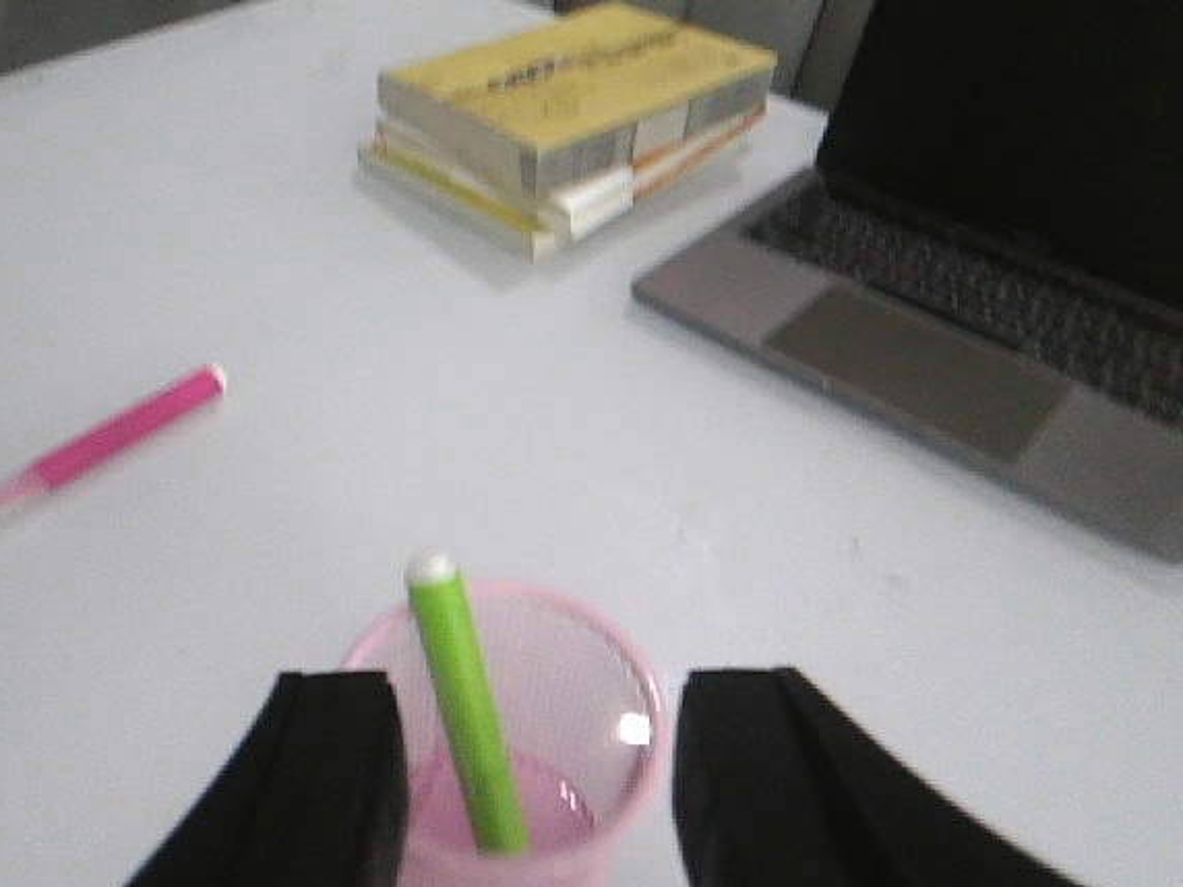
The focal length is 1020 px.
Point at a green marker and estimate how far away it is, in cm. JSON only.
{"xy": [435, 588], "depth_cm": 27.0}
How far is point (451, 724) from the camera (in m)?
0.281
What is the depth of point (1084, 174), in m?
0.576
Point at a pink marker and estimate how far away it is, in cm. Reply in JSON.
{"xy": [187, 393], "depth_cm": 46.8}
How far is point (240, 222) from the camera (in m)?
0.595
